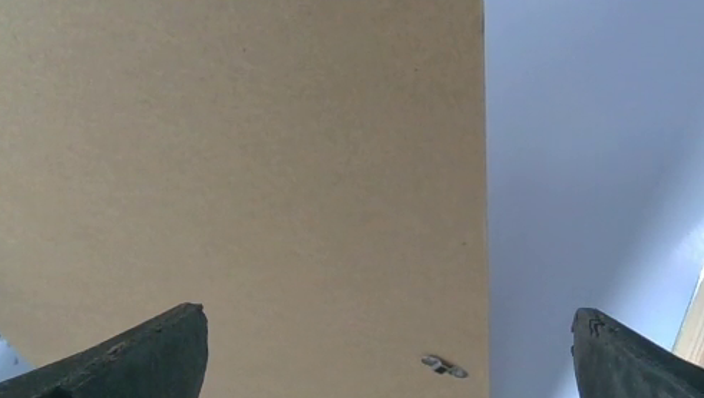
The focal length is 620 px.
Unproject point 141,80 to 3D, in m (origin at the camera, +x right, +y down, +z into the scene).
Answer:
(-0.069, -0.039, 0.217)

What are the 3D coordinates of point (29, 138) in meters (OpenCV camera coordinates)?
(-0.125, -0.023, 0.257)

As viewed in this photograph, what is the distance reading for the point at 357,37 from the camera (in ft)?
0.581

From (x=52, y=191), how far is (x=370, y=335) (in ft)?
0.497

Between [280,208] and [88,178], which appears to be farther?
[88,178]

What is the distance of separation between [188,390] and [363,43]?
0.102 m

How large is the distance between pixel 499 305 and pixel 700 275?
4.75 inches

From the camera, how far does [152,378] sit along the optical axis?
11.9cm

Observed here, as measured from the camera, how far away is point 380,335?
28.2cm

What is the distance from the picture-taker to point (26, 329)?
0.391 metres

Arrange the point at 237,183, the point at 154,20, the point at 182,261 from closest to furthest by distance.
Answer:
1. the point at 154,20
2. the point at 237,183
3. the point at 182,261

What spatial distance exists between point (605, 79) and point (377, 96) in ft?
0.502

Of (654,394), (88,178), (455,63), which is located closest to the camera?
(654,394)

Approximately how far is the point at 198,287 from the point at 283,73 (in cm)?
13.9

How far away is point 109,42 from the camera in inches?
8.23

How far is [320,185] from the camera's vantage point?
0.738ft

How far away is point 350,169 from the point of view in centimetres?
21.5

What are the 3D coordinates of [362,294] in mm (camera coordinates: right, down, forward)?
(5, 41, 263)

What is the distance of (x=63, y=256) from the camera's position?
0.316 meters

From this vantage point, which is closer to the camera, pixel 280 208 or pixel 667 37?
pixel 280 208

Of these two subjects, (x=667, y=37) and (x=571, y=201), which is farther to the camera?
(x=571, y=201)

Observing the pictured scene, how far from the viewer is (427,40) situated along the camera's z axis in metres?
0.170

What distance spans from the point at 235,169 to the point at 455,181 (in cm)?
8.2
